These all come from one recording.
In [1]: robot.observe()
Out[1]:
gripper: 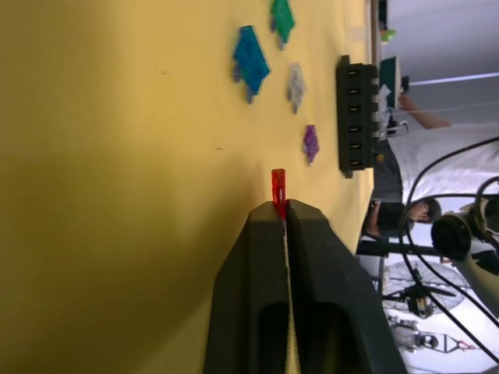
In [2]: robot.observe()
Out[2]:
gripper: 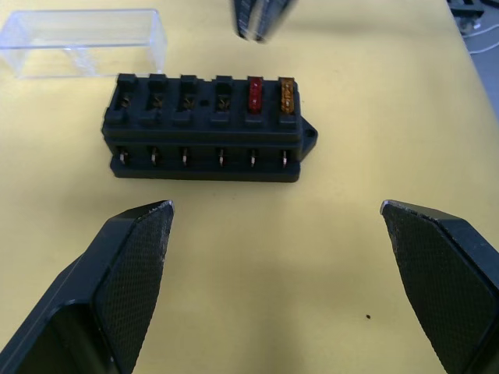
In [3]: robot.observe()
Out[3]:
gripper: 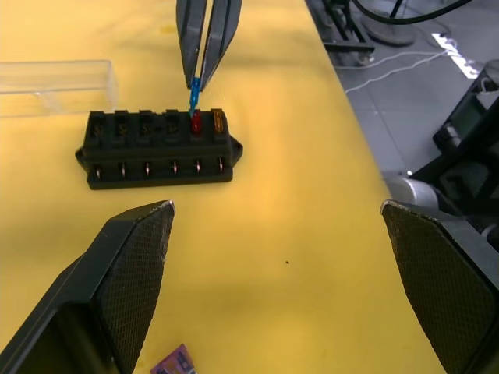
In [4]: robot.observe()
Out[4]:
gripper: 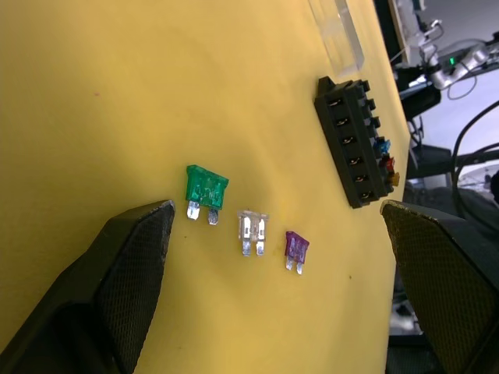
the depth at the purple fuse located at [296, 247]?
Depth: 15.7 centimetres.
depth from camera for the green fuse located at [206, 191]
11.2 centimetres from the camera.
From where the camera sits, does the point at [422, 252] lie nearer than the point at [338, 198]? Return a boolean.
True
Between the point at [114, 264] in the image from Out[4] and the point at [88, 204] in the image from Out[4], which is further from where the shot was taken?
The point at [88, 204] in the image from Out[4] is farther.
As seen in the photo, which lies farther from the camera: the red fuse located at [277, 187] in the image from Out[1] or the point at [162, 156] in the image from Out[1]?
That would be the red fuse located at [277, 187] in the image from Out[1].
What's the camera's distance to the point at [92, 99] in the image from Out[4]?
Roughly 8.8 centimetres.
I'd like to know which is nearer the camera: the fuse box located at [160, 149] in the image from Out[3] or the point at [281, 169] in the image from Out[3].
Should be the fuse box located at [160, 149] in the image from Out[3].
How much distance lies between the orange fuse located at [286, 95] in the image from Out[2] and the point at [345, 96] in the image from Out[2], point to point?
6.4 centimetres or so.
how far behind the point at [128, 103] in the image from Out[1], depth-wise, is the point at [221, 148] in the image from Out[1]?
3.0 centimetres behind.
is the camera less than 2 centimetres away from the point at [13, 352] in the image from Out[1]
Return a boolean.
False
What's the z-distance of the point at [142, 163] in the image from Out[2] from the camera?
Depth: 14.8 centimetres.
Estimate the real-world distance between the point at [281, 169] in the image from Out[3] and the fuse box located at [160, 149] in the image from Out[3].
Straight line: 8.5 centimetres.
